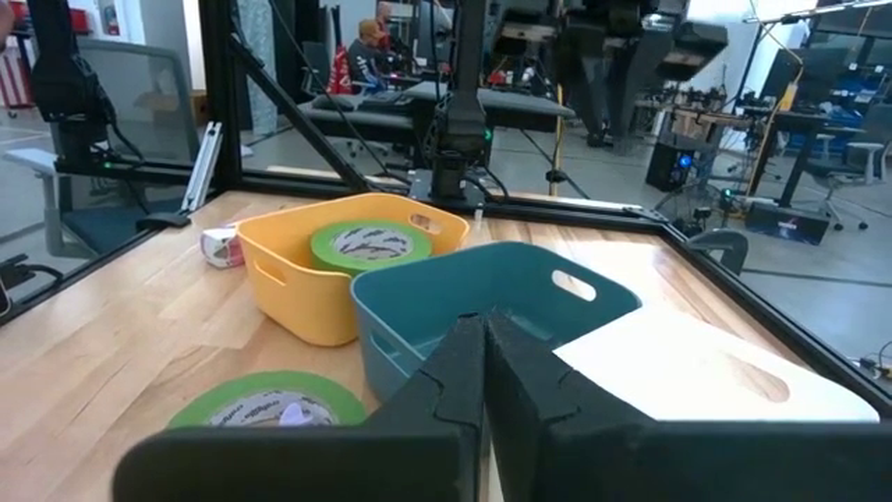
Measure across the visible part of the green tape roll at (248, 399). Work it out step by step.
Actual span ≈ 10.1 cm
Edge pixels: (195, 400), (355, 397)
Span in the image = √((355 − 195)² + (400 − 397)²) = 160 px
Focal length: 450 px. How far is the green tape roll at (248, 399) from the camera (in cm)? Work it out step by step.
Distance = focal length × actual span ÷ span in the image = 450 × 10.1 ÷ 160 = 28.4 cm
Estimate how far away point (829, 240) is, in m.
3.68
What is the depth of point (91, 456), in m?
0.26
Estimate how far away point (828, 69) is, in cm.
346.3
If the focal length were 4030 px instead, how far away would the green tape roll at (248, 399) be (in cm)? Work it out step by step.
Distance = focal length × actual span ÷ span in the image = 4030 × 10.1 ÷ 160 = 254.4 cm
